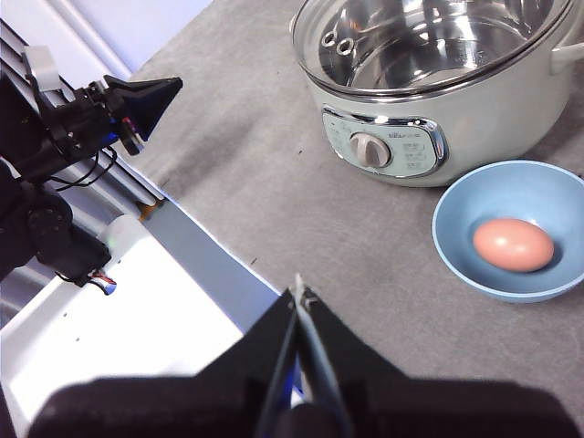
| point-to-point distance the surface at (58, 317)–the white base panel located at (137, 318) | 4.9 inches |
| camera range to the plate located at (470, 197) | 14.1 inches |
| the white base panel located at (137, 318) distance from lens | 18.8 inches |
| range to the egg located at (514, 244) | 12.8 inches |
| 3D distance between the egg located at (514, 244) and the steamer located at (484, 137) | 3.5 inches |
| the surface at (386, 80) camera distance | 18.2 inches |
